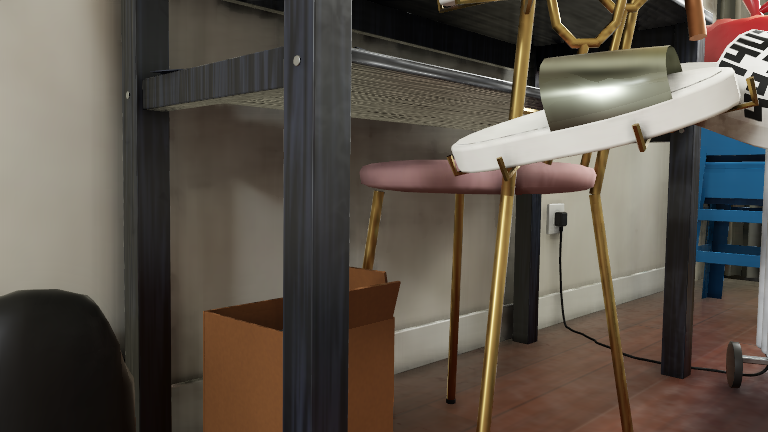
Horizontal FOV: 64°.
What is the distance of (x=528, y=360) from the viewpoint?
139.3 cm

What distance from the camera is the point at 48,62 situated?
793 mm

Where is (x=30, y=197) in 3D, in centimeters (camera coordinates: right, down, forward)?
(-44.9, -2.4, 78.6)

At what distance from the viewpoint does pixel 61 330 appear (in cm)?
66.2

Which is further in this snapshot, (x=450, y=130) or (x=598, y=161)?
(x=450, y=130)

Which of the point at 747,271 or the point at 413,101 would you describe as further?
the point at 747,271

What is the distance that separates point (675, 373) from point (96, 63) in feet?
3.977

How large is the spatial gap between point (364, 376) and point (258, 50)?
0.568 metres

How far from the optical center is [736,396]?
1175mm

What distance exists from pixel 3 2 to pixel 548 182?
2.287 ft

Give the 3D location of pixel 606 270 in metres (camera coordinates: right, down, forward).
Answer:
(0.313, 0.077, 0.871)

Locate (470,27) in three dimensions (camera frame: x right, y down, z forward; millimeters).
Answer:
(184, -401, 1315)

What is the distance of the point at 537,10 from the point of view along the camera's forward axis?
46.36 inches

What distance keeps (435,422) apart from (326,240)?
578 millimetres

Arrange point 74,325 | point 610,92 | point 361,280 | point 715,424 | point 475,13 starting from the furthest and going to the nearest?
point 475,13 > point 715,424 > point 361,280 > point 74,325 > point 610,92

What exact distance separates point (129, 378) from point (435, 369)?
0.726 m

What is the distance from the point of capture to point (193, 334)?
958mm

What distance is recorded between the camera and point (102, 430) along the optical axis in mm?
694

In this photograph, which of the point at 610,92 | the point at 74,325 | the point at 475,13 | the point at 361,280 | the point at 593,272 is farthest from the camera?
the point at 593,272

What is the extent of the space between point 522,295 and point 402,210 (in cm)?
44.7

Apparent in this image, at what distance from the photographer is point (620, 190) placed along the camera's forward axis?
202.7cm

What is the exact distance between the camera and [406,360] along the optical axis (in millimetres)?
1298

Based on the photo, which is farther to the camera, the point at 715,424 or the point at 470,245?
the point at 470,245
